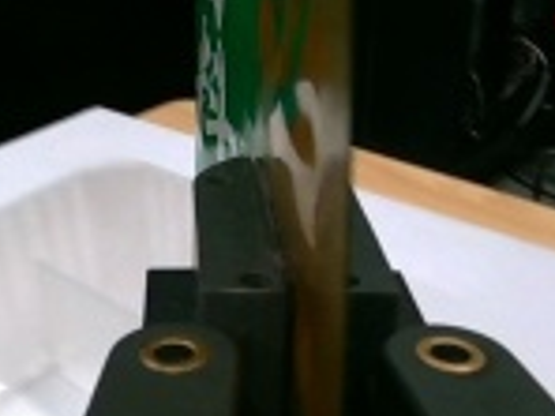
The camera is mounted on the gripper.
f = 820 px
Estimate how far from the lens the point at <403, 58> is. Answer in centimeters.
That's 168.6 centimeters.
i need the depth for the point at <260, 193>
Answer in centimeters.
The camera is 10.6 centimeters from the point at <260, 193>.
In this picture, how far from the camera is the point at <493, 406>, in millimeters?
Maybe 67 millimeters.
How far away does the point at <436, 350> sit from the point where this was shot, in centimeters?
Depth: 7.7 centimeters.
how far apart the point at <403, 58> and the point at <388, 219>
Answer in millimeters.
roughly 1208 millimeters
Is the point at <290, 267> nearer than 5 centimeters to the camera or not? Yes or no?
no
